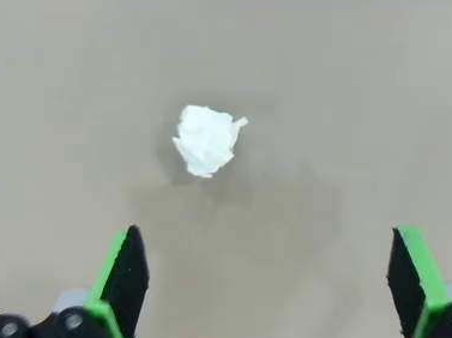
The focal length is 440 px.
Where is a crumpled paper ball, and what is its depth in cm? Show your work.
Pixel: (208, 139)
Edges: (194, 175), (216, 111)
Size in the image = sqrt((216 - 194)^2 + (175 - 111)^2) = 68 px
Real size: about 4.9 cm
Distance = focal length * real size / size in the image = 440 * 4.9 / 68 = 31.7 cm
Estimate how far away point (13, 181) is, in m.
0.309
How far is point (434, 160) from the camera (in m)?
0.360
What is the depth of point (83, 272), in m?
0.309
